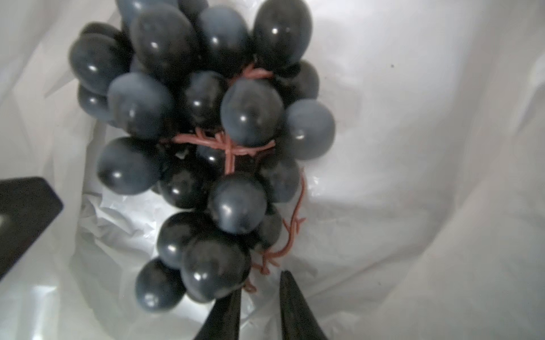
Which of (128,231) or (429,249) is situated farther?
(128,231)

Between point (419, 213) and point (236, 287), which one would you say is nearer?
point (236, 287)

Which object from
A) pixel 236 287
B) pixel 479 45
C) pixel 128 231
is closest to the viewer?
pixel 236 287

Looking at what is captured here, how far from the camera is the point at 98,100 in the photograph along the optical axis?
0.245ft

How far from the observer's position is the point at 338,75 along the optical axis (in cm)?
9.7

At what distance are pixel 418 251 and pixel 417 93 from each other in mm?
69

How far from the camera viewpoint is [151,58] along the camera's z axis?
6.0 centimetres

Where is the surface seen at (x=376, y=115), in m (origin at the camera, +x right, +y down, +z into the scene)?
(0.057, -0.025, 0.093)

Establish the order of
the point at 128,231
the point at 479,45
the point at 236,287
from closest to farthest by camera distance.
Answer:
1. the point at 236,287
2. the point at 479,45
3. the point at 128,231

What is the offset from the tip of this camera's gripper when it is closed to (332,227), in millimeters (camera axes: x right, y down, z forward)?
(37, -23, 1)

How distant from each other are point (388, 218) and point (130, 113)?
0.113 metres

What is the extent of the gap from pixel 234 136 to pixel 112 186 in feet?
0.144

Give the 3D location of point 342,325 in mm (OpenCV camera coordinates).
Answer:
(39, 70, 92)

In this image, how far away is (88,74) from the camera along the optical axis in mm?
66

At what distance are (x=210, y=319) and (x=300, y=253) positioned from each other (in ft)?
0.165

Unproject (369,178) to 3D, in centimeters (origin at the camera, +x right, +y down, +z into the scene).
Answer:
(5.3, 0.4, 9.3)

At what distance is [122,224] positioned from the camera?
0.116m

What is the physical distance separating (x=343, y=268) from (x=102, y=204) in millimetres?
143

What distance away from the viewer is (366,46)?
95mm

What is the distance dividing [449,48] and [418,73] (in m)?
0.016

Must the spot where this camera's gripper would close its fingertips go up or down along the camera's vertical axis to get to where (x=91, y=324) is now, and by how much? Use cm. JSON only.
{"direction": "down", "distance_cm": 3.7}

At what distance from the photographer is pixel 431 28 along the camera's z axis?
3.55 inches

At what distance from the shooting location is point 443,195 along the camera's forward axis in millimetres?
87

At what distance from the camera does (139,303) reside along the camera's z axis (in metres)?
0.069

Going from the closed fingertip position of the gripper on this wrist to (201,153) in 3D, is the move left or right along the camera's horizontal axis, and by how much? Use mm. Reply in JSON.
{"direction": "left", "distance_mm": 22}

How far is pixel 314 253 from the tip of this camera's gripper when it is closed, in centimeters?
3.0

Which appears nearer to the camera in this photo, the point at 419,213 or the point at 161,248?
the point at 161,248
